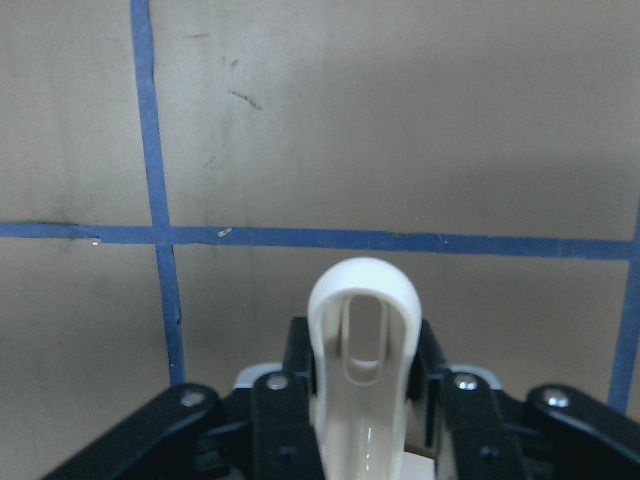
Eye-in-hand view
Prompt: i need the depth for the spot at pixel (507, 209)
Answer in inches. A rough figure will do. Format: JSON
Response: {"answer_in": 8}

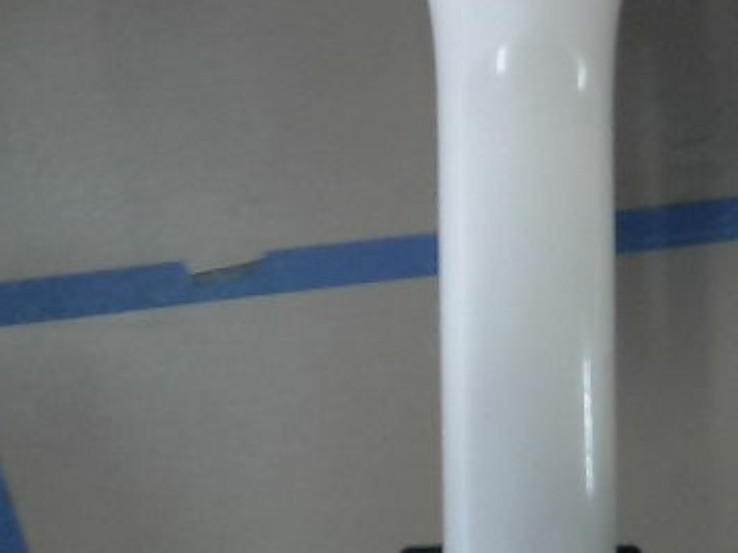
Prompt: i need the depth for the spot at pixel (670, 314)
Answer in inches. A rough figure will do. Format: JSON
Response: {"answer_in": 8}

